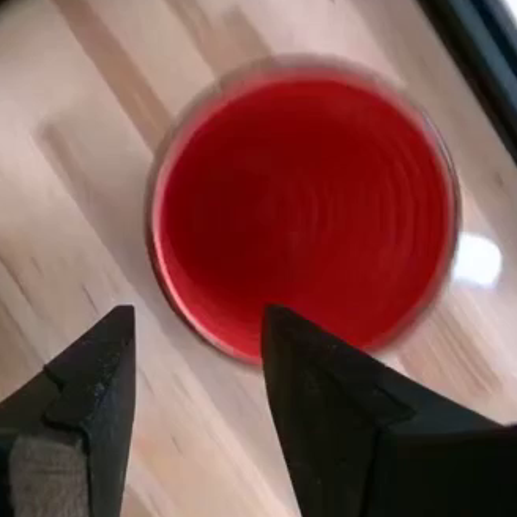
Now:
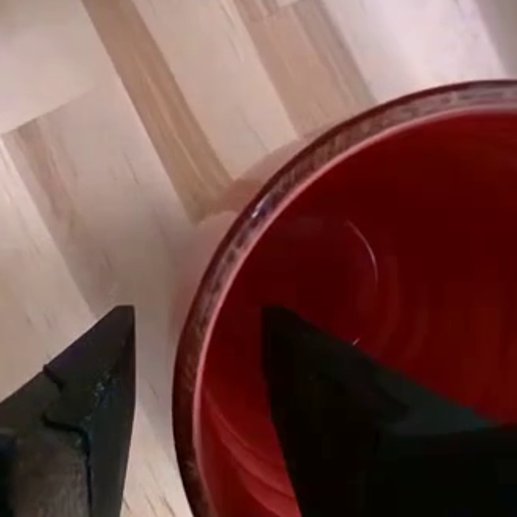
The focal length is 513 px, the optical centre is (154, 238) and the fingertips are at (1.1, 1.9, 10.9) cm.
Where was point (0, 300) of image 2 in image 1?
[44, 250]
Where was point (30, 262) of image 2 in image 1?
[61, 221]
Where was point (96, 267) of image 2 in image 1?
[107, 217]
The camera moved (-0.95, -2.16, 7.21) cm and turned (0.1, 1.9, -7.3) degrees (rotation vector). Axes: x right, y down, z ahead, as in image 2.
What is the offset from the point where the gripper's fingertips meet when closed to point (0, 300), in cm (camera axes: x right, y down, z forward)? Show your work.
Same point in image 1: (44, 250)
Lens distortion: small
With the camera's turn undone = (44, 250) rotated by (-0.1, -1.9, 7.3) degrees = (25, 236)
Shift in y = 236 - 300 = -64 px
Pixels from centre = 236 - 238 = -2 px
Depth = (focal length · move down - pixels from centre · move ahead) / shift = (513 · (-2.16) - (-2) · 7.21) / (-64) = (-1108.08 - (-14.42)) / (-64) = -1093.66 / (-64) = 17.1 cm
Right of the camera = (x - centre x) · depth / focal length = (0 - 154) · 17.1 / 513 = -5.1 cm
Down from the camera = (y - centre y) · depth / focal length = (300 - 238) · 17.1 / 513 = 2.1 cm
From the fingertips = (right, down, depth) - fingertips = (-5.1, 2.1, 17.1) - (1.1, 1.9, 10.9) = (-6.2, 0.2, 6.2) cm
Is that point where the fingertips would close? no
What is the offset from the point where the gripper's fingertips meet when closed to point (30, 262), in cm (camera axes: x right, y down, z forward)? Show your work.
Same point in image 1: (61, 221)
Lens distortion: small
With the camera's turn undone = (61, 221) rotated by (-0.1, -1.9, 7.3) degrees = (46, 209)
Shift in y = 209 - 262 = -53 px
Pixels from centre = 209 - 238 = -29 px
Depth = (focal length · move down - pixels from centre · move ahead) / shift = (513 · (-2.16) - (-29) · 7.21) / (-53) = (-1108.08 - (-209.09)) / (-53) = -898.99 / (-53) = 17.0 cm
Right of the camera = (x - centre x) · depth / focal length = (30 - 154) · 17.0 / 513 = -4.1 cm
Down from the camera = (y - centre y) · depth / focal length = (262 - 238) · 17.0 / 513 = 0.8 cm
From the fingertips = (right, down, depth) - fingertips = (-4.1, 0.8, 17.0) - (1.1, 1.9, 10.9) = (-5.2, -1.1, 6.1) cm
Is that point where the fingertips would close? no
